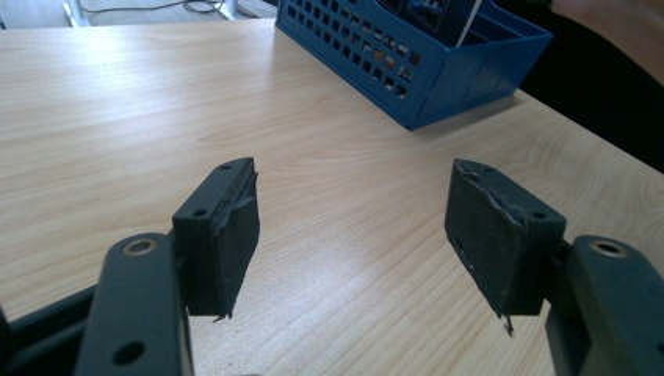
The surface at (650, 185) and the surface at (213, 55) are 52 centimeters apart.
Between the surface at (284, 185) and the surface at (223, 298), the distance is 18 centimeters.
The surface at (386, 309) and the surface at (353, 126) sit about 19 centimeters from each other.
